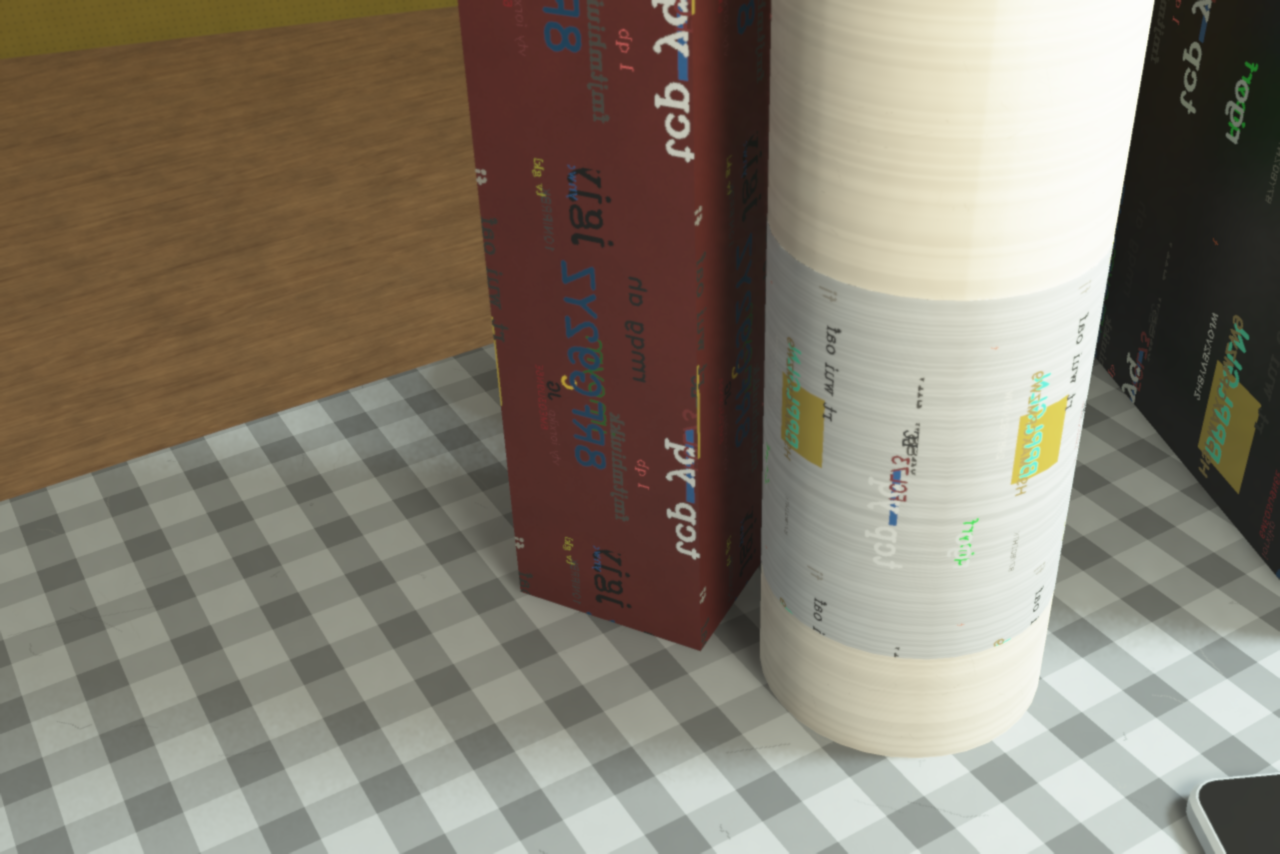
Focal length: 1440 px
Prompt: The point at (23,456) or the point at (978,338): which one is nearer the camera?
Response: the point at (978,338)

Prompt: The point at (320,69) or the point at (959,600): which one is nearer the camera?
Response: the point at (959,600)

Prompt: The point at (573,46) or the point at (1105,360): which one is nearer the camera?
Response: the point at (573,46)

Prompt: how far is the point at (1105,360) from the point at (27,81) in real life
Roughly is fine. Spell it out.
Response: one hundred four inches

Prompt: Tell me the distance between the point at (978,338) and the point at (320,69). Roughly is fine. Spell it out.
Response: one hundred two inches

